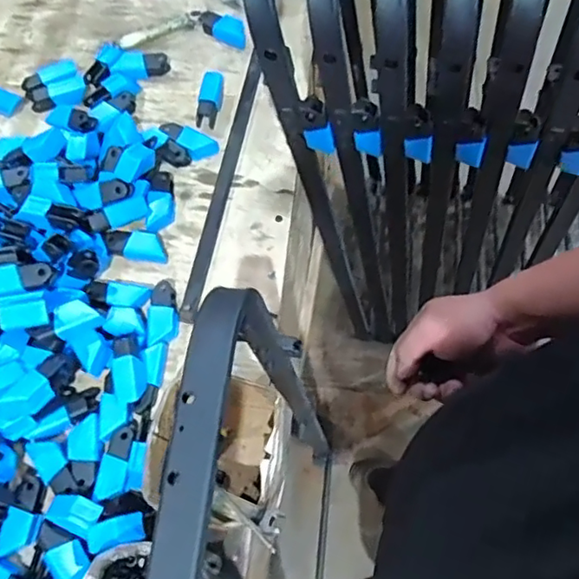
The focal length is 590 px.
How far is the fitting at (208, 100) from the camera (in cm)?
83.7
